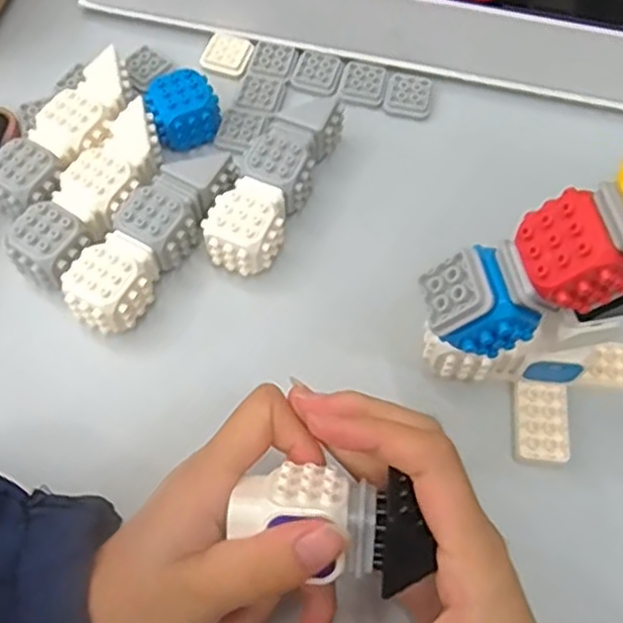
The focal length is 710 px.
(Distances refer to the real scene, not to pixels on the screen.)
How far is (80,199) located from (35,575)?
0.181 metres

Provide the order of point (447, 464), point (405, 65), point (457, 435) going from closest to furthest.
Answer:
1. point (447, 464)
2. point (457, 435)
3. point (405, 65)

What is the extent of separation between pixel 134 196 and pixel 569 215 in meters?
0.218

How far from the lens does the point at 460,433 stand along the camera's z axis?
349 mm

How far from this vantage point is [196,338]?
1.196ft

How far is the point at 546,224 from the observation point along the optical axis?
0.815 ft

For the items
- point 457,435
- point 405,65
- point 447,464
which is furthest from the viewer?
point 405,65

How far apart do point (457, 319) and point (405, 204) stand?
0.518 feet

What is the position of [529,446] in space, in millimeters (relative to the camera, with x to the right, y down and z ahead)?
(103, 63, 338)

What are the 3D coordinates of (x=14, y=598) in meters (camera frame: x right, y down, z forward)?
(-0.108, 0.104, 0.263)

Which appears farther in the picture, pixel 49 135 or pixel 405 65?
pixel 405 65

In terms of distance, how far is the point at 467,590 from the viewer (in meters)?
0.240

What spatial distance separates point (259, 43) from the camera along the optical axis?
44.1 cm

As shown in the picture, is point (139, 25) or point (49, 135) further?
point (139, 25)

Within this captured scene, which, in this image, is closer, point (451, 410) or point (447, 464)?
point (447, 464)

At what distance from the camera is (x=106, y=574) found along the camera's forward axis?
26.2 cm

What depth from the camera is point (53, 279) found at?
13.87 inches

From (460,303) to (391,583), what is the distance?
0.336ft

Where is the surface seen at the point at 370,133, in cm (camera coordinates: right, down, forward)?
(3.5, -10.6, 42.2)

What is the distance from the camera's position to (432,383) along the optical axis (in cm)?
36.0

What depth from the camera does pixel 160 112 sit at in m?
0.389

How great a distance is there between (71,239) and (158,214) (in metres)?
0.044

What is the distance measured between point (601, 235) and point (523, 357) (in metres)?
0.100
